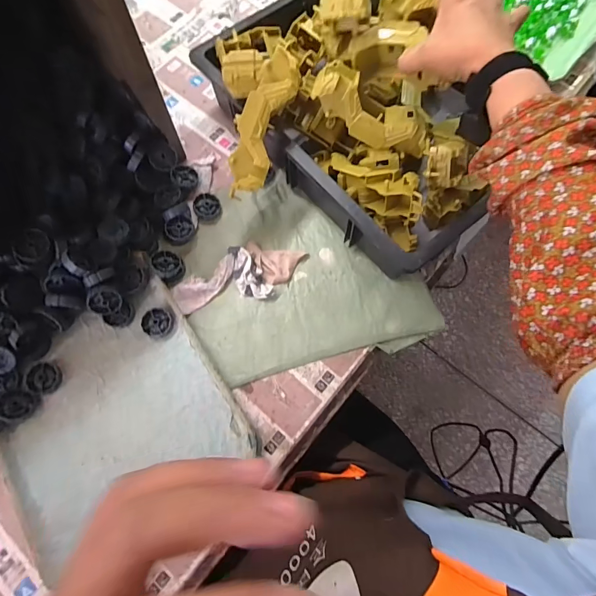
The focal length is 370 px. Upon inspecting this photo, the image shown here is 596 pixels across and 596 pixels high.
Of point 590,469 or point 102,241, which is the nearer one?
point 590,469

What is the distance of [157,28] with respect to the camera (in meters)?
0.67

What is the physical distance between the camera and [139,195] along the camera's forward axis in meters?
0.54

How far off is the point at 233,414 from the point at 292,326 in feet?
0.44

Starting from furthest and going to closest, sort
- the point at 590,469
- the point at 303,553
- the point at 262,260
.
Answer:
1. the point at 262,260
2. the point at 303,553
3. the point at 590,469

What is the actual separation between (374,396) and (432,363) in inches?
8.52

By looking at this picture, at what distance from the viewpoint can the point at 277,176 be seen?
0.57 meters

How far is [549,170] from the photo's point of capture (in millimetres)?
299

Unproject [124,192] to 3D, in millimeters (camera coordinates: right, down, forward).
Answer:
(-248, -151, 535)

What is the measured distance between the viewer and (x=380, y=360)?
118.6 centimetres

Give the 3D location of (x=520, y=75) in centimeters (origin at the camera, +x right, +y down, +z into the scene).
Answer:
(20.3, -20.2, 34.0)

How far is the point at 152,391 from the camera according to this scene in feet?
1.55

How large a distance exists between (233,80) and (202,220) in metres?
0.19

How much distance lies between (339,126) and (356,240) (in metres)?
0.15

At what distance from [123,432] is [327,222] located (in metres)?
0.39

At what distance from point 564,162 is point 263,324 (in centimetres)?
36.0

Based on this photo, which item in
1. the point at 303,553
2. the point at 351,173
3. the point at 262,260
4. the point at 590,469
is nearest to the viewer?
the point at 590,469

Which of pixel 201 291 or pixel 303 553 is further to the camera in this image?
pixel 201 291

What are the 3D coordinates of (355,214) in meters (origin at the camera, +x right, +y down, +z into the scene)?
(0.067, -0.097, 0.437)

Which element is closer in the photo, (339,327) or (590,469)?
(590,469)

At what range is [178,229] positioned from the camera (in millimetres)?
525

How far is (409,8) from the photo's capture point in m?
0.43

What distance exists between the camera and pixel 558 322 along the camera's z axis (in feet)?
0.88
